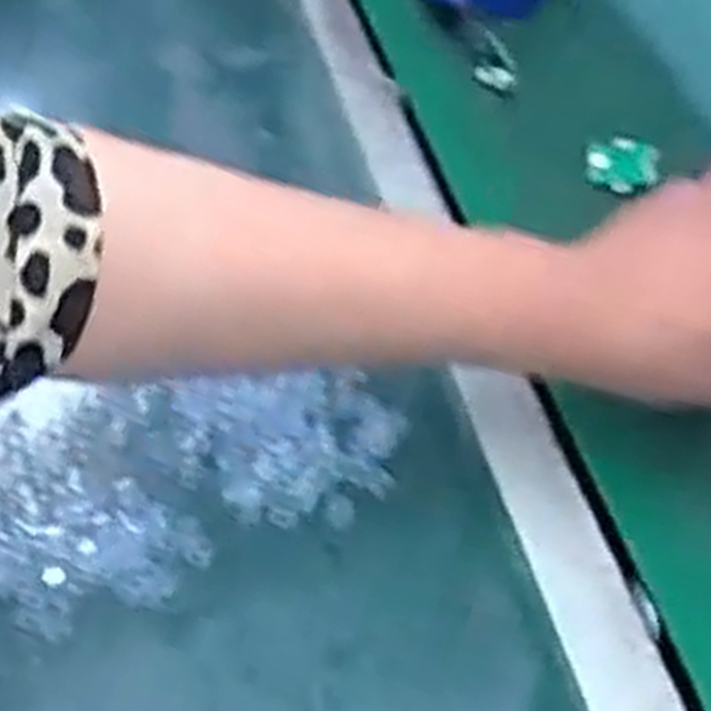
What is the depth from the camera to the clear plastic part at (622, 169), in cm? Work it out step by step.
Opposite edges: (583, 165), (659, 165)
Actual size parallel to the image plane: about 3.7 cm
Apparent size = 659 - 583 = 76 px
Focal length: about 1310 px
Distance = focal length * actual size / apparent size = 1310 * 3.7 / 76 = 63.8 cm
